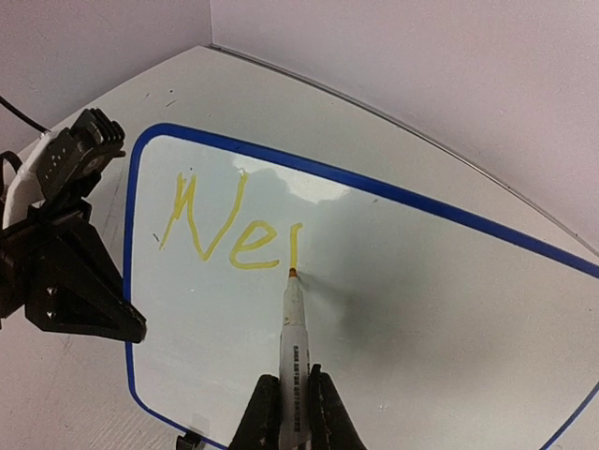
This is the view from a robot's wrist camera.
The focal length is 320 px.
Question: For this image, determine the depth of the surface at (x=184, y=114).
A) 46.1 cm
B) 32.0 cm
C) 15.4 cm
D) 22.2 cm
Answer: A) 46.1 cm

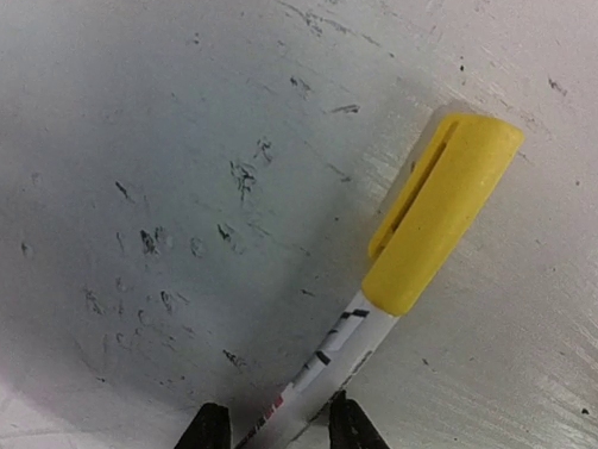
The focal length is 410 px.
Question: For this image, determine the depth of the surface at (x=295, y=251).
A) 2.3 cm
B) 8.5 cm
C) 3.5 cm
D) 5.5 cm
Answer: B) 8.5 cm

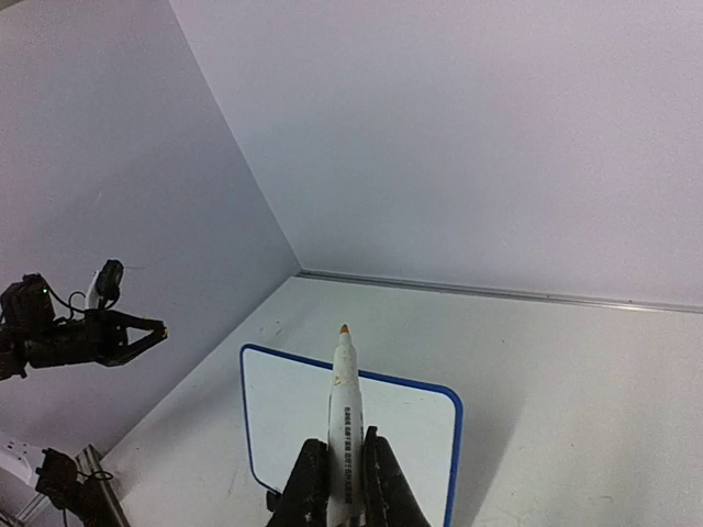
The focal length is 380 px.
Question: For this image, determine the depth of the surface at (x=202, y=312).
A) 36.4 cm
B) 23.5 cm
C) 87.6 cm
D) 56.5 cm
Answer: C) 87.6 cm

